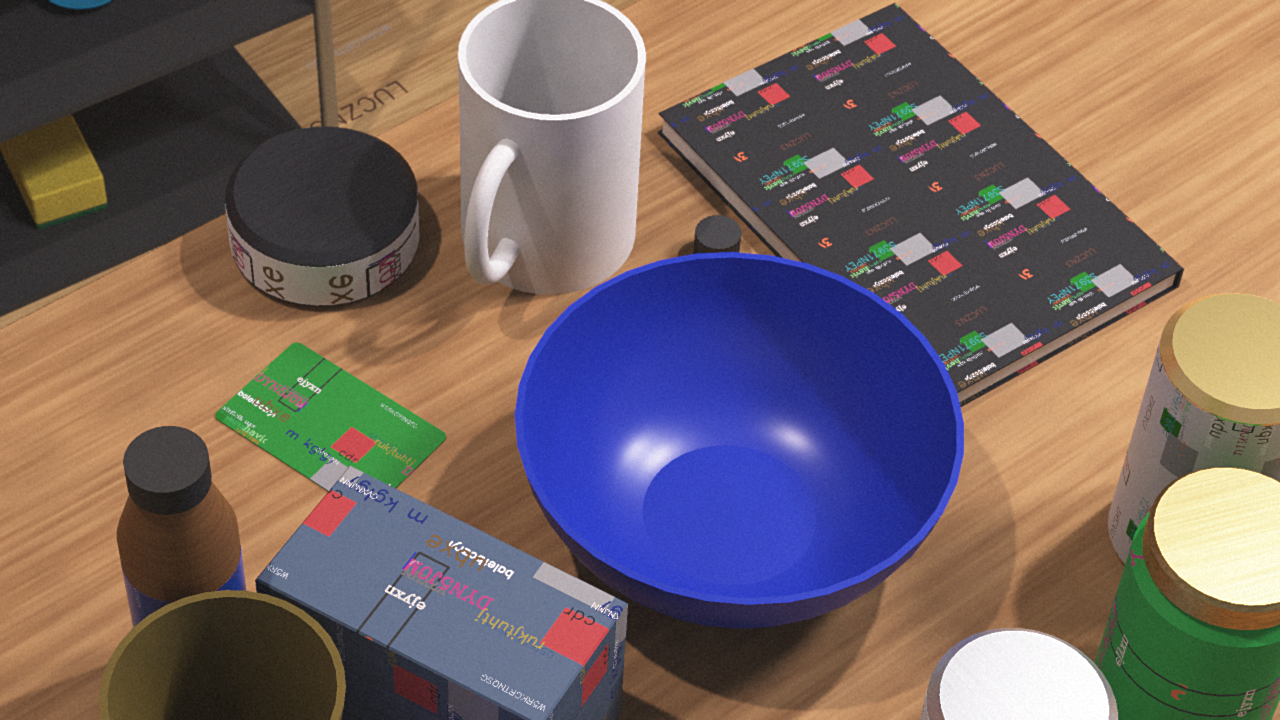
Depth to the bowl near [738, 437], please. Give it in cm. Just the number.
112.2
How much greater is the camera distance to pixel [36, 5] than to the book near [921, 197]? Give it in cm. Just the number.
96.6
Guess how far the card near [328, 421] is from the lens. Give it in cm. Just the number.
112.4
